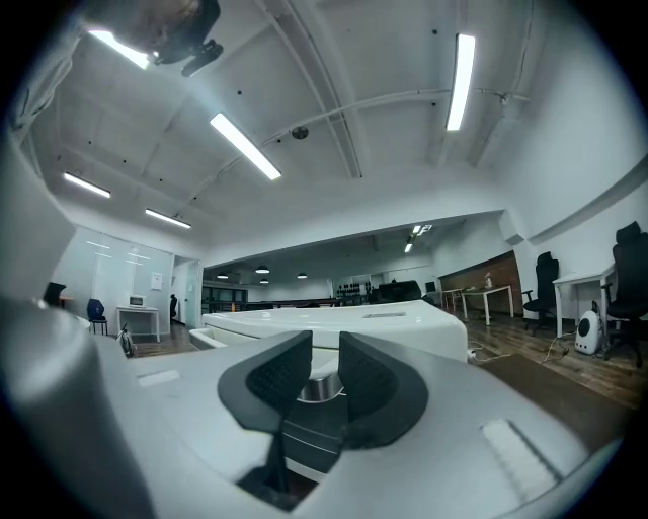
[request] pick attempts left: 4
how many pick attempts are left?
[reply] 4 pick attempts
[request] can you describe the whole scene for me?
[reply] it's a big open room with white walls, a white ceiling with exposed pipes and light strips, and a wood-look floor. there are white desks and black office chairs on the right, and a glossy white surface in the middle. two black gripper fingers stick out in the foreground, and the edges of the view are dark and curved.
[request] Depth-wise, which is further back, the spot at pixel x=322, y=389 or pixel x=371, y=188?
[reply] Pixel x=371, y=188
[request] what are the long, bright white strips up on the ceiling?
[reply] they're long ceiling lights that are switched on.
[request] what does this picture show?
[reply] it's a wide fisheye view of an office-like room with desks and chairs, with a gripper's black fingers in front of a white surface.
